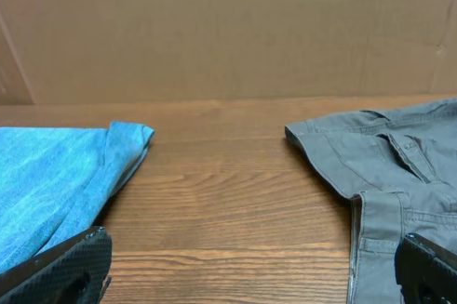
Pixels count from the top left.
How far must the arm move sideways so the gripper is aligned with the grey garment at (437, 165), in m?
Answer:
right: 0.219
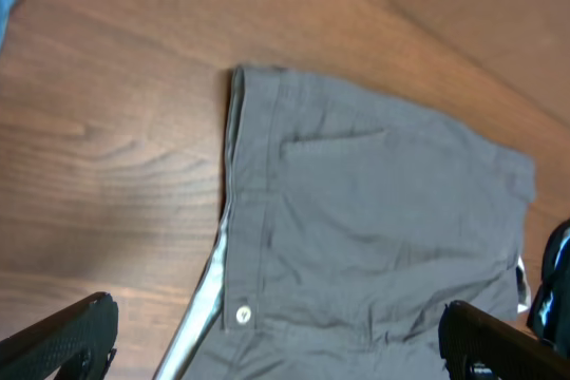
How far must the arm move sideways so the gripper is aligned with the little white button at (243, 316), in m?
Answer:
left: 0.036
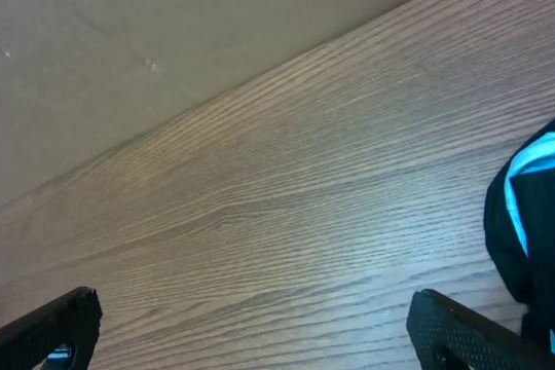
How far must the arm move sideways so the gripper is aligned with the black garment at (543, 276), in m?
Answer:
right: 0.189
